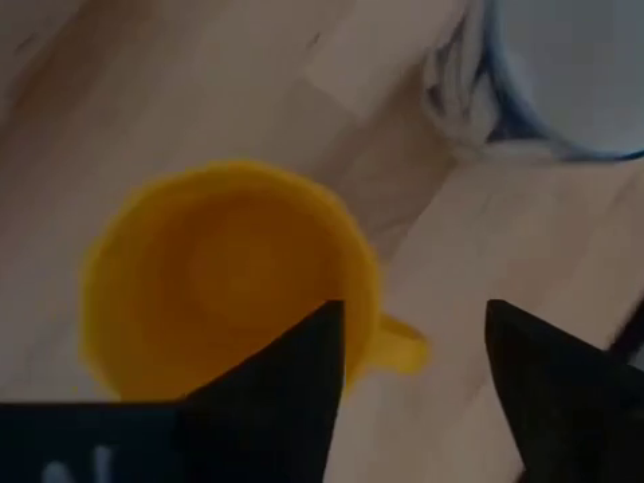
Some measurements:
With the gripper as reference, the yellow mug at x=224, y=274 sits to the left.
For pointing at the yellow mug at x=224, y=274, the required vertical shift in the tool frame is down.
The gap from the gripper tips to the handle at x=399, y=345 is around 5.0 centimetres.
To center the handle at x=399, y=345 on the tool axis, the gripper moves 0.4 centimetres to the left and 3.2 centimetres down.
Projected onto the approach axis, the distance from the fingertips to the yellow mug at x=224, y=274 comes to 9.1 centimetres.
